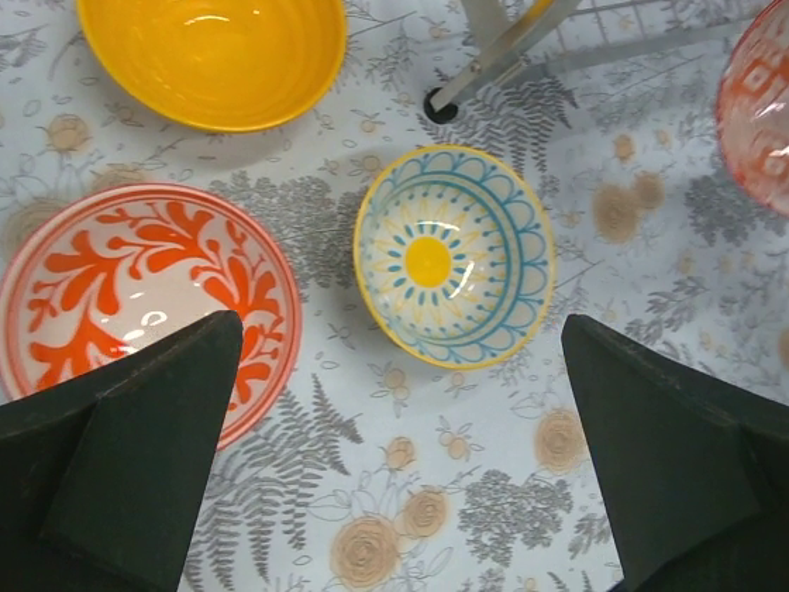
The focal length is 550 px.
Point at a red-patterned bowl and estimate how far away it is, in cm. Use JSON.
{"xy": [133, 261], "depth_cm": 25.5}
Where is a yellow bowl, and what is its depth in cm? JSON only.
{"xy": [212, 14], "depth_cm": 30.1}
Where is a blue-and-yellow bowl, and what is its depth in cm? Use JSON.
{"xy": [452, 233], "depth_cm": 34.7}
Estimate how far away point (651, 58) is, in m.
0.46
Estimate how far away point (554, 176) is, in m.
0.40
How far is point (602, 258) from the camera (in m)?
0.41
